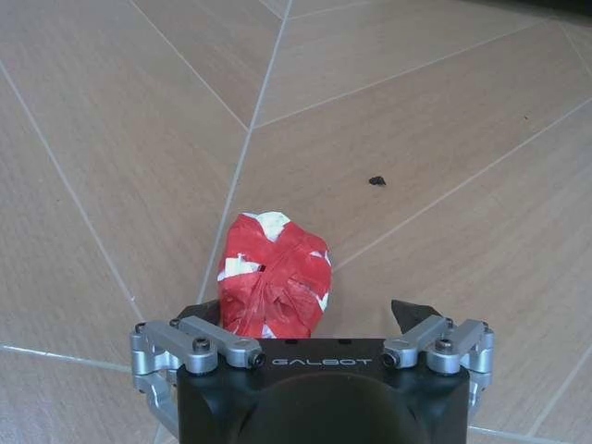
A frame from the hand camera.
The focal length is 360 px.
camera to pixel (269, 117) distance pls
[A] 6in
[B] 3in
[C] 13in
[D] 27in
[C] 13in
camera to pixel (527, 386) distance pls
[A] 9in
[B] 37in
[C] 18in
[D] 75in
[A] 9in
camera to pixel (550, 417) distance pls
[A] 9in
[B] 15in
[A] 9in
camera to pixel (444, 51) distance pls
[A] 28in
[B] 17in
[B] 17in
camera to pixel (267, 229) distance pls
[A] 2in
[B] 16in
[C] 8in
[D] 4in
[C] 8in
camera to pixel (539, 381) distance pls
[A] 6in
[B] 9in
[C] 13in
[B] 9in
